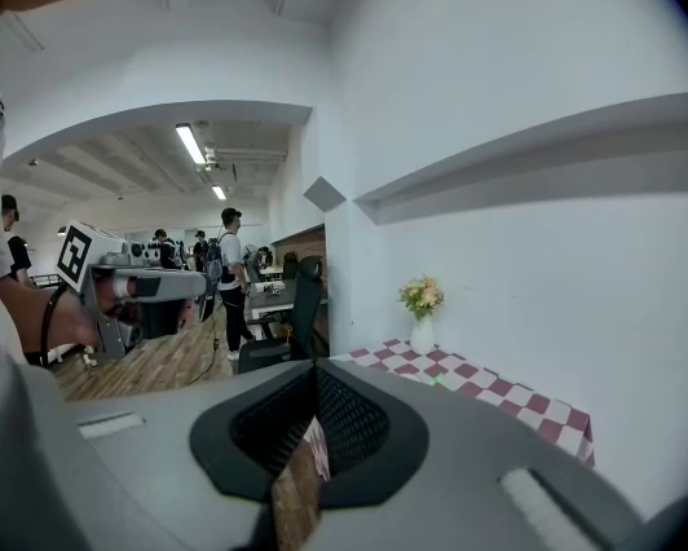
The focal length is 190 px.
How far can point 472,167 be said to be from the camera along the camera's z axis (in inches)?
23.33

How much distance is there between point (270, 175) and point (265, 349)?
4.382 metres

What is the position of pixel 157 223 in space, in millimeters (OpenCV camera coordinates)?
(-5225, -1450, 3939)

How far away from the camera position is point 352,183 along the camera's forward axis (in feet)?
3.518

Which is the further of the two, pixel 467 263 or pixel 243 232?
pixel 243 232

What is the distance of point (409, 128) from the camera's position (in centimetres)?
62.7

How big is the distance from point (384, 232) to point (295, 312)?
93.5cm

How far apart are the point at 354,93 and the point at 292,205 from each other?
2129 millimetres

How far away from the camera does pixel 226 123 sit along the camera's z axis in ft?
6.891

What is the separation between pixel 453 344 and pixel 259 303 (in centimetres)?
156.4

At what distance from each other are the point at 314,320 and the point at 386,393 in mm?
1232

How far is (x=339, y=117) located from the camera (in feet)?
3.329

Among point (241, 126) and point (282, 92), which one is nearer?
point (282, 92)

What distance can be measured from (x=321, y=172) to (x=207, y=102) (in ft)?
2.815

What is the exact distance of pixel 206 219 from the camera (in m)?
4.535

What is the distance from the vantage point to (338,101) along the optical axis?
1.004 metres

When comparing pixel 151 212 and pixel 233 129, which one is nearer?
pixel 233 129

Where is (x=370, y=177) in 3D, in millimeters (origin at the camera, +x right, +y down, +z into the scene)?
(140, -485, 910)

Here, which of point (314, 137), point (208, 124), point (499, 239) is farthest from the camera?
point (208, 124)

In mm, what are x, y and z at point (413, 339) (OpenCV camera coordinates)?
(296, 272, 802)

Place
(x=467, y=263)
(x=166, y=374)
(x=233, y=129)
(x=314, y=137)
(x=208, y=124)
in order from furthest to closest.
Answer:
(x=233, y=129) > (x=208, y=124) > (x=166, y=374) > (x=314, y=137) > (x=467, y=263)

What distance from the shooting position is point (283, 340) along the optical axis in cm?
147.1

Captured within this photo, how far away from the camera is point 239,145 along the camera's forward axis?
275.3 centimetres
